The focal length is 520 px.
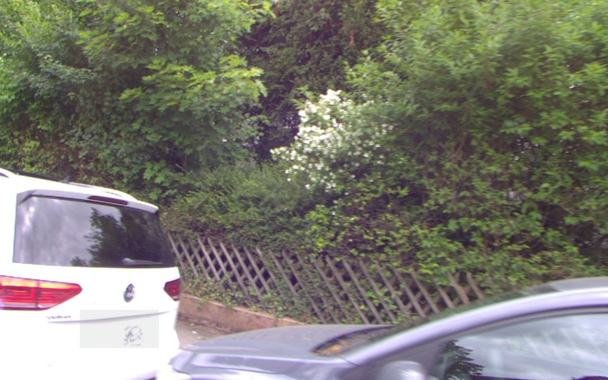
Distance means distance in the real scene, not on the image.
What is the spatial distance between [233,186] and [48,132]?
3986 millimetres

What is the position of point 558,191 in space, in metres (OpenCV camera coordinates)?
(2.25, 0.02, 4.79)

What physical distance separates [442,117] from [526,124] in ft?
2.54

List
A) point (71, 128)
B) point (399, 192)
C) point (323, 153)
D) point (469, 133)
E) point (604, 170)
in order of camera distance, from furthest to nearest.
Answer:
point (71, 128) > point (399, 192) > point (323, 153) > point (469, 133) > point (604, 170)

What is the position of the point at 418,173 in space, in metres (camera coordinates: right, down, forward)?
(1.18, -0.16, 5.56)

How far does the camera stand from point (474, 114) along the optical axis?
501 centimetres

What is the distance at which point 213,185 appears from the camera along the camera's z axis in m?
6.77

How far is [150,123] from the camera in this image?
23.5ft

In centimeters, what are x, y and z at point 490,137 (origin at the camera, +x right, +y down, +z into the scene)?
(181, -48, 527)

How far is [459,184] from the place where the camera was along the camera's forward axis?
5274 millimetres

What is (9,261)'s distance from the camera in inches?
108

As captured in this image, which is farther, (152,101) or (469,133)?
(152,101)

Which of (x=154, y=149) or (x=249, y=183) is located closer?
(x=249, y=183)

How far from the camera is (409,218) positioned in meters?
5.59

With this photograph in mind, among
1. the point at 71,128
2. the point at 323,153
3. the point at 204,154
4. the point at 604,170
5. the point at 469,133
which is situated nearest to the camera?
the point at 604,170

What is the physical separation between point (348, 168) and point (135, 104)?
10.8 feet

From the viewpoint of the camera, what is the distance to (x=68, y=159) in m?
9.04

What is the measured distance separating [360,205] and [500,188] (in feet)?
5.00

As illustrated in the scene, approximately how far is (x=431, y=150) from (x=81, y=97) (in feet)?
16.2

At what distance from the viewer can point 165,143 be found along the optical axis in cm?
722

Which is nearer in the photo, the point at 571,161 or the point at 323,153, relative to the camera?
the point at 571,161

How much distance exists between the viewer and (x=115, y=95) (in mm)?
7294

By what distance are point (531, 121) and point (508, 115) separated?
0.20 metres
